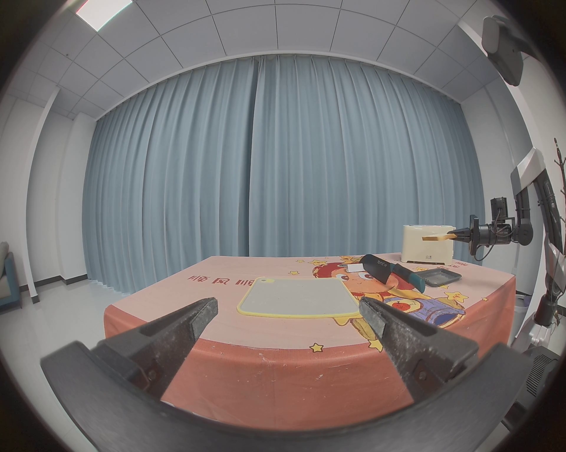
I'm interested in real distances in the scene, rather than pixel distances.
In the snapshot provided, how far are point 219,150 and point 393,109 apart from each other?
1765 mm

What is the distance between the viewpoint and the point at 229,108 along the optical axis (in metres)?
1.20

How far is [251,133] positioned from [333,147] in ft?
2.38

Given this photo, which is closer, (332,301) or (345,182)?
(332,301)

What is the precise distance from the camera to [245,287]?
1.288 feet

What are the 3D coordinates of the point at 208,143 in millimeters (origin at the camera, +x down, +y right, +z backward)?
(-733, -664, -1202)

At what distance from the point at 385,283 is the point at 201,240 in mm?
1271

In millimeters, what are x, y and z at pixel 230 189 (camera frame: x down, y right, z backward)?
(-289, -418, -1183)

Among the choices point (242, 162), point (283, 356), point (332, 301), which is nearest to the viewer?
point (283, 356)

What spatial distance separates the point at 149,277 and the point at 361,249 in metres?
2.00

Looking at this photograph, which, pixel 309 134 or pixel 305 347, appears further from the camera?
pixel 309 134

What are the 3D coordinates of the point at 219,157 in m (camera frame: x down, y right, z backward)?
(-0.573, -0.534, -1.179)

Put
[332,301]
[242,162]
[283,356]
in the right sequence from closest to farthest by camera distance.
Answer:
[283,356] → [332,301] → [242,162]

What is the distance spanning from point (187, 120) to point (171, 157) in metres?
0.41

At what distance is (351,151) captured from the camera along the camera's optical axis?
117.5 cm

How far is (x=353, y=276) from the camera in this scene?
455mm

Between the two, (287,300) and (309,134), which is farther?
(309,134)

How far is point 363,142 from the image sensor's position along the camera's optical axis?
1167 millimetres

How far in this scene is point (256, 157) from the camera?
3.854ft

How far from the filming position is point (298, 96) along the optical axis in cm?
118.3

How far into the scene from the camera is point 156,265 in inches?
46.61

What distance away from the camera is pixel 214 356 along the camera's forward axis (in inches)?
6.20

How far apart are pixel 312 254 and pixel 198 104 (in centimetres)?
186.1
